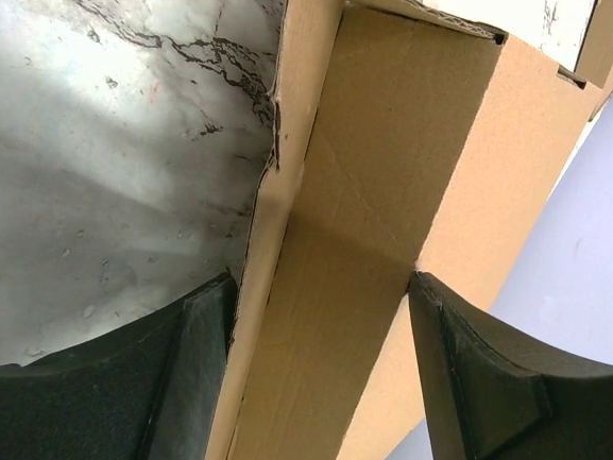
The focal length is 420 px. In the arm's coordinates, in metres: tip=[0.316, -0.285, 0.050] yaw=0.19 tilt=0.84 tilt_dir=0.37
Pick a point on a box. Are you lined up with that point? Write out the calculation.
Box: at (445, 125)
Spot straight below the gripper: (302, 265)
Gap right in the picture: about 0.033 m
Gap up in the picture: about 0.055 m
Picture right, in the arm's axes = (cos(yaw), sin(yaw)) = (cos(0.19), sin(0.19)) = (0.982, 0.189)
Picture up, in the arm's axes = (-sin(yaw), cos(yaw)) = (-0.189, 0.982)
Move = gap right * picture right + gap up * picture up = 0.033 * (0.982, 0.189) + 0.055 * (-0.189, 0.982) = (0.022, 0.060) m
Goal = tip + move = (0.316, -0.285) + (0.022, 0.060) = (0.338, -0.225) m
Length of the move = sqrt(0.022^2 + 0.060^2) = 0.064 m
Lined up (within 0.02 m)? 0.064 >= 0.02, so no
